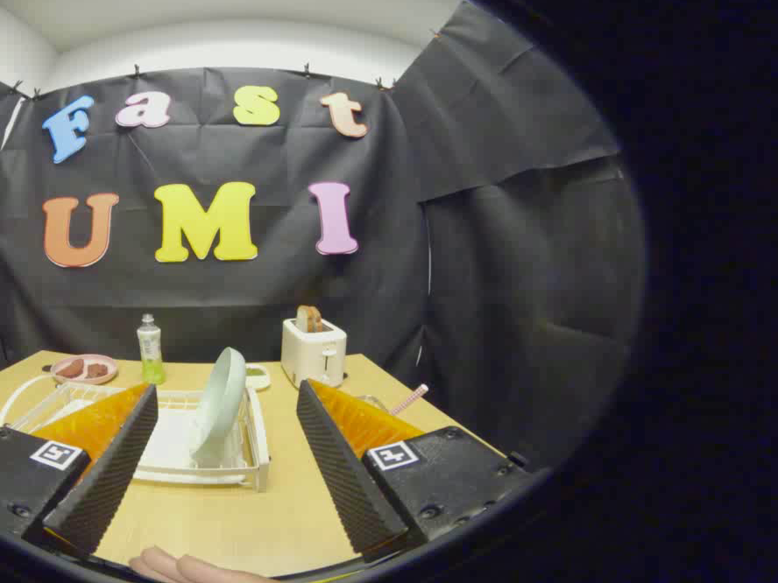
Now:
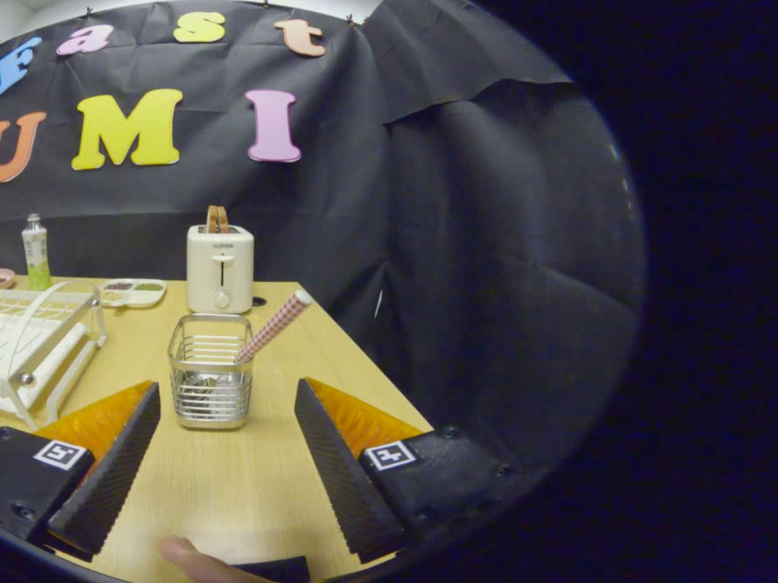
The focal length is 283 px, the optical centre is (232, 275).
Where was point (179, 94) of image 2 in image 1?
[251, 188]
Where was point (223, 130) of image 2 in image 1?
[293, 225]
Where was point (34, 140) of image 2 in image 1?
[110, 225]
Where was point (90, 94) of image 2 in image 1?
[165, 180]
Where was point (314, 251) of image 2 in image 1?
[370, 325]
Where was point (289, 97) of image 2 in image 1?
[345, 188]
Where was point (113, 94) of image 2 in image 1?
[189, 184]
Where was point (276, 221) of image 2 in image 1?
[338, 303]
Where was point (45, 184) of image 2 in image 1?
[127, 272]
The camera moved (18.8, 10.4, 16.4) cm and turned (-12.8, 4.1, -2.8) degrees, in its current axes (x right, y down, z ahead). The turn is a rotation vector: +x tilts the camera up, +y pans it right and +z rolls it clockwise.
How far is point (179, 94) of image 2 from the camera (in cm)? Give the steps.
Match in image 1: (251, 188)
Lens distortion: too large to triangulate
Depth ≈ 69.6 cm
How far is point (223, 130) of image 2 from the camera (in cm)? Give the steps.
Match in image 1: (293, 225)
Lens distortion: too large to triangulate
Depth ≈ 74.4 cm
